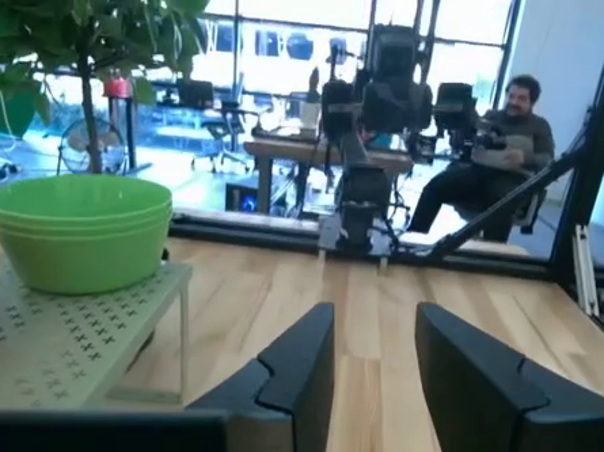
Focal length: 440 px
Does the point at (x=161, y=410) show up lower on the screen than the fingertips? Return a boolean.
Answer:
true
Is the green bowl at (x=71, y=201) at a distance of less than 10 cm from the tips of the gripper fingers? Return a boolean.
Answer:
false
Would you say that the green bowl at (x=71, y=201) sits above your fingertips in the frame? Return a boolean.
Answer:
true
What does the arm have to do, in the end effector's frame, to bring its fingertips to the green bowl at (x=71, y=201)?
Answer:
22.7 cm to the left / 2.9 cm down / 24.7 cm forward
